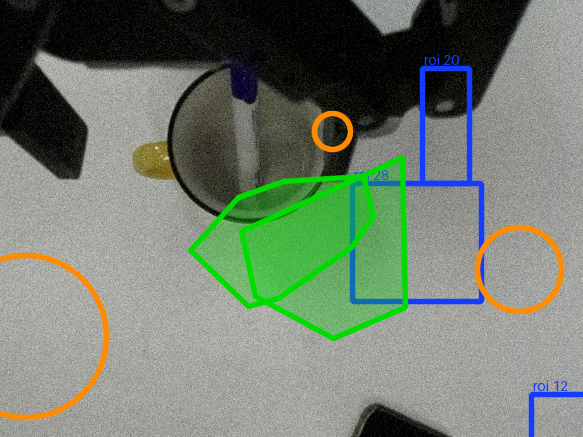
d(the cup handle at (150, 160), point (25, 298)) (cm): 16.0
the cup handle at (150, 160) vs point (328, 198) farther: point (328, 198)
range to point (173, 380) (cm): 33.4
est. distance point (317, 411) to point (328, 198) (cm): 16.0
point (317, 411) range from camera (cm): 33.5
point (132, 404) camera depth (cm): 33.2
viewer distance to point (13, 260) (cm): 33.6
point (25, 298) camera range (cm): 33.5
